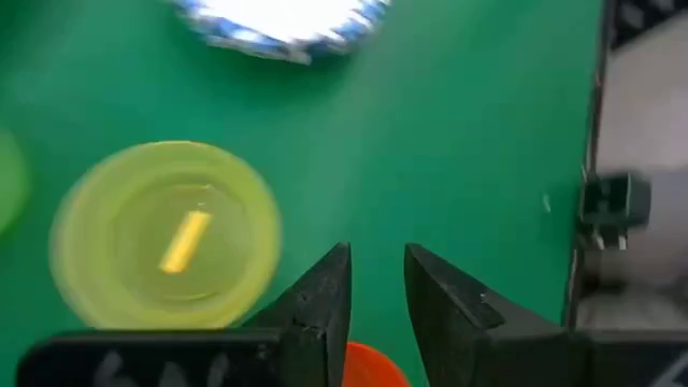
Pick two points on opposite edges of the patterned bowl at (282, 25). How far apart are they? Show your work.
Real span ≈ 13.2 cm
Edge pixels: (195, 32), (373, 32)
Span in pixels = 373 − 195 = 178 px
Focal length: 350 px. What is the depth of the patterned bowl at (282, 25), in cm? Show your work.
Distance from the camera = focal length × real span ÷ span in pixels = 350 × 13.2 ÷ 178 = 26.0 cm
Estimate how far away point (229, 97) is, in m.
0.272
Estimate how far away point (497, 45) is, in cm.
34.8
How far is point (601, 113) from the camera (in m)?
0.372
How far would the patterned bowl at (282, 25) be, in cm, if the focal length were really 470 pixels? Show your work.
Distance from the camera = focal length × real span ÷ span in pixels = 470 × 13.2 ÷ 178 = 34.9 cm
